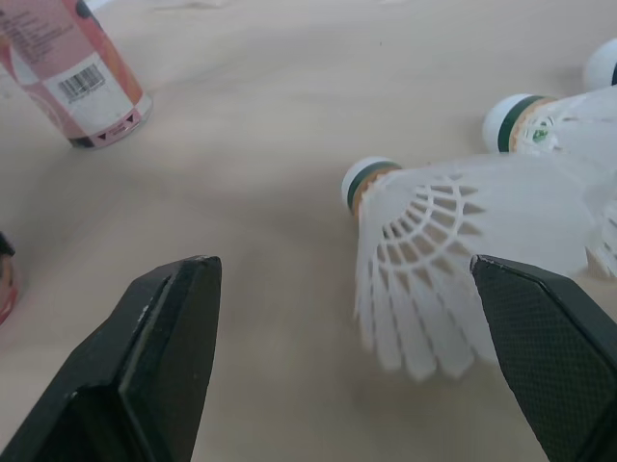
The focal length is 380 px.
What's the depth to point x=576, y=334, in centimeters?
6.2 cm
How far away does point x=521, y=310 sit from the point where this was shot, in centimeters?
7.8 cm
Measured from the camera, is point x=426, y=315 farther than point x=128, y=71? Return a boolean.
False
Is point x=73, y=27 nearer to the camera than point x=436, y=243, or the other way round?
Point x=436, y=243
